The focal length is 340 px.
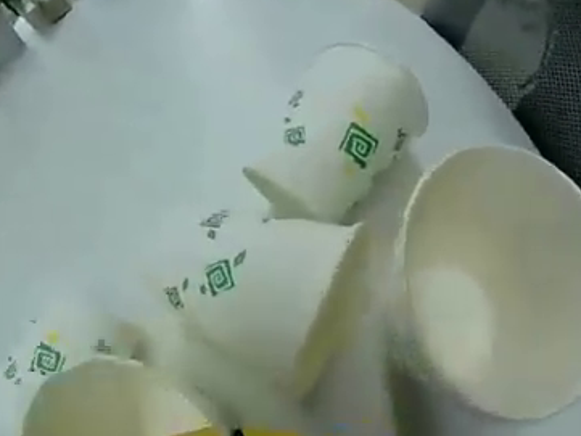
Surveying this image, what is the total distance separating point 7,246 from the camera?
0.221 m

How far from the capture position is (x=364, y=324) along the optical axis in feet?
0.538

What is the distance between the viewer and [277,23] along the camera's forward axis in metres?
0.287

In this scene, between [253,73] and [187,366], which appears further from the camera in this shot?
[253,73]

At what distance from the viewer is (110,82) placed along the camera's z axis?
29.1 centimetres

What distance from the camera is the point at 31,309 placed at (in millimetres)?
191

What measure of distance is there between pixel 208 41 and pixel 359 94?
0.209 meters

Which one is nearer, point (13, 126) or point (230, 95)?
point (230, 95)

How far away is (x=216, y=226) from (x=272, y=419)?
99mm

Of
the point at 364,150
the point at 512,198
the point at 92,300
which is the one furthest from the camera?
the point at 92,300

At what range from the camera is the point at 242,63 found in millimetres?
264

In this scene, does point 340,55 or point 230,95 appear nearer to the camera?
point 340,55

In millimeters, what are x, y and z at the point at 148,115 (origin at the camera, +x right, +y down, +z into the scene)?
(-112, -88, 254)

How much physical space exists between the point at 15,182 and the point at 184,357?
0.855 feet

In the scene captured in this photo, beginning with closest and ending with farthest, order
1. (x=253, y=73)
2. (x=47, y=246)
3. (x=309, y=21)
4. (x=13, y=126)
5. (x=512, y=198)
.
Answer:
(x=512, y=198) → (x=47, y=246) → (x=253, y=73) → (x=309, y=21) → (x=13, y=126)

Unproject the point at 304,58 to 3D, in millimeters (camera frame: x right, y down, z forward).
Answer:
(16, -130, 256)

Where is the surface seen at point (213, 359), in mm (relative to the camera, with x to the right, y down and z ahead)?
(-39, 74, 164)

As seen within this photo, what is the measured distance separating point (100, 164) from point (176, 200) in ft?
0.286

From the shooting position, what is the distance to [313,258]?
0.369 ft

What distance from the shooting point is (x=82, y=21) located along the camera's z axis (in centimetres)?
40.3

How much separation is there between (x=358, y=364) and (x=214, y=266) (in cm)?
8.9

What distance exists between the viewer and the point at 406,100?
0.155 metres

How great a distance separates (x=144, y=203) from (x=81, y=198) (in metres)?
0.063
